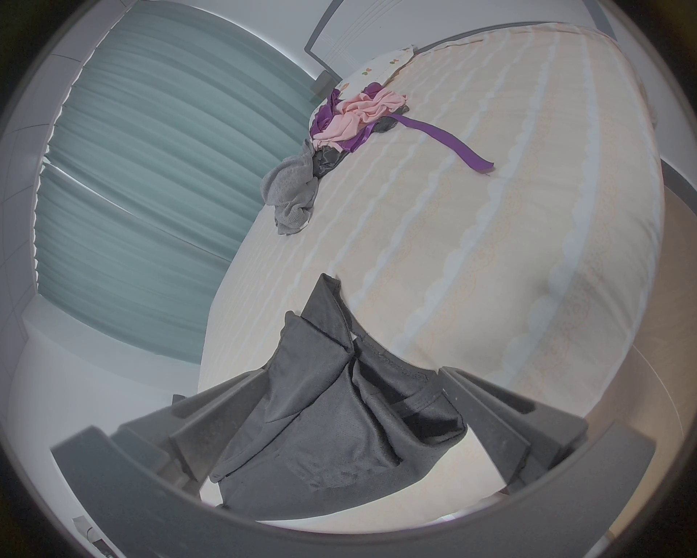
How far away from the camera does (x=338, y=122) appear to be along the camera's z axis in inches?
15.03

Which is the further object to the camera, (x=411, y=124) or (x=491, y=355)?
(x=411, y=124)

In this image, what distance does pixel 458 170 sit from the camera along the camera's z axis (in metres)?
0.173

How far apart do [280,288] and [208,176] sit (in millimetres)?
1499

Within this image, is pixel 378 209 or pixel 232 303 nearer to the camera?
pixel 378 209

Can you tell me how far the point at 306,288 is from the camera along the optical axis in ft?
0.988

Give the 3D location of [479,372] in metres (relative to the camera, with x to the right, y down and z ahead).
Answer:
(0.087, 0.062, 0.102)

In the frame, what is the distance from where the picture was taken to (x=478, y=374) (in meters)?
0.101

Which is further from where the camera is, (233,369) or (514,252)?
(233,369)

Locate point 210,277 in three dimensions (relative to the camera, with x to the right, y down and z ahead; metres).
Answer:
(-1.347, -0.019, 1.595)

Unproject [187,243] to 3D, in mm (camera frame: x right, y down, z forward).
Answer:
(-1427, -320, 1336)

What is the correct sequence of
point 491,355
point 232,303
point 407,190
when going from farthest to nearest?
1. point 232,303
2. point 407,190
3. point 491,355

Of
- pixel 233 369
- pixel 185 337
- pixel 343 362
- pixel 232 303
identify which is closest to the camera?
pixel 343 362

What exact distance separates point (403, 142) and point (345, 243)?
0.674 ft

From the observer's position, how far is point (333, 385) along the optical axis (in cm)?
16.9

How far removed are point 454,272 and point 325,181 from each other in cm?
41.8

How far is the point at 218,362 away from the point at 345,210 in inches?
27.78

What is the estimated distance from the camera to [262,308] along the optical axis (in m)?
0.415

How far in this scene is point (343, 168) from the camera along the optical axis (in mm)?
399

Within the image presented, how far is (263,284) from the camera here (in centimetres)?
47.0

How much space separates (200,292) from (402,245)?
2130mm

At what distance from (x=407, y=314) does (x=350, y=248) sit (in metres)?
0.132

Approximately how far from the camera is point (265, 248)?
0.616m
